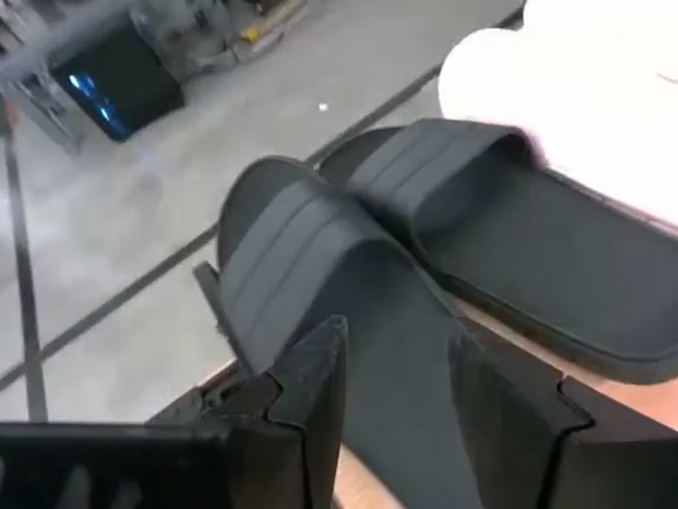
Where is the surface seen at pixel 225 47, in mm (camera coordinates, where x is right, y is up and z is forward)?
(-654, 1190, 2641)

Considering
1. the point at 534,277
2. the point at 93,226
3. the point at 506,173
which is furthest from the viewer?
the point at 93,226

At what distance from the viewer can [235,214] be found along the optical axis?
11.58 inches

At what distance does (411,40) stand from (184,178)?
1.23 metres

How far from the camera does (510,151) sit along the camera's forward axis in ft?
0.86

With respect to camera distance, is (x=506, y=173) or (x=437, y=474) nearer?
(x=437, y=474)

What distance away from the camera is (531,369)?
2.98 inches

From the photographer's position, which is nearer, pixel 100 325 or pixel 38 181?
pixel 100 325

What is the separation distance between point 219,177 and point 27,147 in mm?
1544

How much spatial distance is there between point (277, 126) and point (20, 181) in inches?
61.65

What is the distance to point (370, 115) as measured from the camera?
75.27 inches

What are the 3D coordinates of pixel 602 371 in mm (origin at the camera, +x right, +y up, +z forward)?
(121, -54, 206)

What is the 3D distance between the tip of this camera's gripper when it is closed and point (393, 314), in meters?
0.12

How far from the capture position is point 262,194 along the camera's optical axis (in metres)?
0.28

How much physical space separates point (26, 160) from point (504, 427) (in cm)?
320.4

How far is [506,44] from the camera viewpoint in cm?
31.5

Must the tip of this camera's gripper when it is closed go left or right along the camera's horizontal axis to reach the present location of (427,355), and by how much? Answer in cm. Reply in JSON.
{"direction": "right", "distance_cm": 3.1}

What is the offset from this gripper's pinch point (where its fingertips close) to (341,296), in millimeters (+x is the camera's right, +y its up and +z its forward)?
(-11, 0, 109)

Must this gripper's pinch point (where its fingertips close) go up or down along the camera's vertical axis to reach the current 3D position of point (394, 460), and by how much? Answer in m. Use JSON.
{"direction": "down", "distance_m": 0.077}

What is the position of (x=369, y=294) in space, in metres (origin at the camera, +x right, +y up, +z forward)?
(0.015, -0.020, 0.226)

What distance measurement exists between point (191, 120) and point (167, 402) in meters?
1.46

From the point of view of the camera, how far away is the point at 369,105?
195.6 cm

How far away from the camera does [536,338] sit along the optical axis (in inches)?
8.99

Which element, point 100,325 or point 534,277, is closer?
point 534,277

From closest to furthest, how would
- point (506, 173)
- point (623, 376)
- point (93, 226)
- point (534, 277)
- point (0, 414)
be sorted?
point (623, 376)
point (534, 277)
point (506, 173)
point (0, 414)
point (93, 226)

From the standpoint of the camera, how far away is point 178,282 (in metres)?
1.73

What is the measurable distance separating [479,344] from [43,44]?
2.69m
